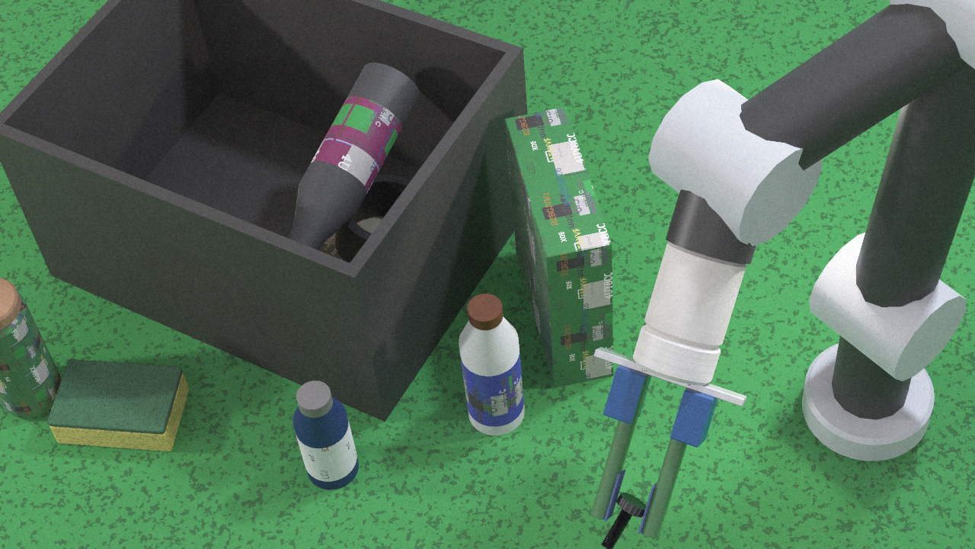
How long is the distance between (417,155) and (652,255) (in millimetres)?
271

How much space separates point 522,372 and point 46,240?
1.602ft

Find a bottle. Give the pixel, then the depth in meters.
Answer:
[324,437], 1.429 meters

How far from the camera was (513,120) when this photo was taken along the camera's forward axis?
4.898ft

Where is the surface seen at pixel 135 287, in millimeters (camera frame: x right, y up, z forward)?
(-343, -13, 1594)

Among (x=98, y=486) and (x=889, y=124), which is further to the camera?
(x=889, y=124)

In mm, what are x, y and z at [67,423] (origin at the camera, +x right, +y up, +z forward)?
(-389, -138, 1515)

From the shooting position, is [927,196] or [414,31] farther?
[414,31]

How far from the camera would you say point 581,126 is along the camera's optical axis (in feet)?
5.750

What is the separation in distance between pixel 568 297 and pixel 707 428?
226 mm

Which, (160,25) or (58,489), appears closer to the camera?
(58,489)

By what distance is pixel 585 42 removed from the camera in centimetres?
183.2

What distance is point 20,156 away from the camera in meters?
1.508

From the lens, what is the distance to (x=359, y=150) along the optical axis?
152.4 cm

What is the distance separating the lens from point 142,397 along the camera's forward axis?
152.8 centimetres

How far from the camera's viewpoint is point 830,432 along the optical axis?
4.802 feet

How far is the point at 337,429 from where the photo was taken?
143.2cm

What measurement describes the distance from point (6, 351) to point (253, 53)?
433 millimetres

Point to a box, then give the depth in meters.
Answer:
(561, 245), 1.399 meters
